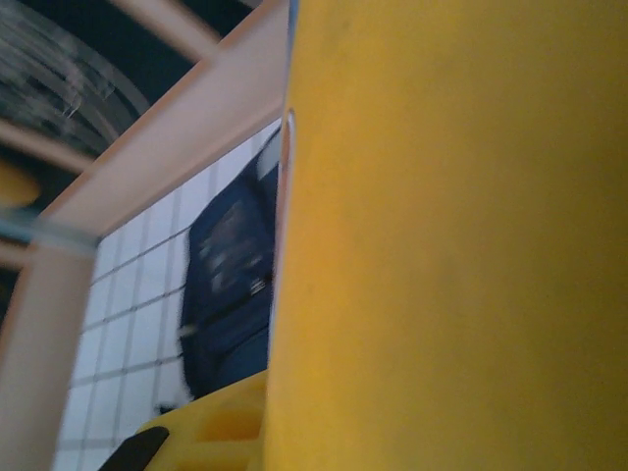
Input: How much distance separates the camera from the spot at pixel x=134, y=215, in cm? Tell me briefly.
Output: The spot at pixel x=134, y=215 has a depth from the camera of 76.9 cm.
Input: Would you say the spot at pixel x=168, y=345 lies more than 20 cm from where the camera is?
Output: yes
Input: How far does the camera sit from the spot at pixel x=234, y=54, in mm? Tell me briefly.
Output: Along the camera's viewing axis, the spot at pixel x=234, y=54 is 495 mm out.
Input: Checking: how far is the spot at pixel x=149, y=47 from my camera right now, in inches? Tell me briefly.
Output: The estimated depth of the spot at pixel x=149, y=47 from the camera is 19.0 in.
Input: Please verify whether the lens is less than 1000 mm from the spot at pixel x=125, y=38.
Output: yes
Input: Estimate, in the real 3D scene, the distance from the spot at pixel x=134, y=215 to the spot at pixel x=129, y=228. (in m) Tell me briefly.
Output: The spot at pixel x=134, y=215 and the spot at pixel x=129, y=228 are 0.028 m apart.
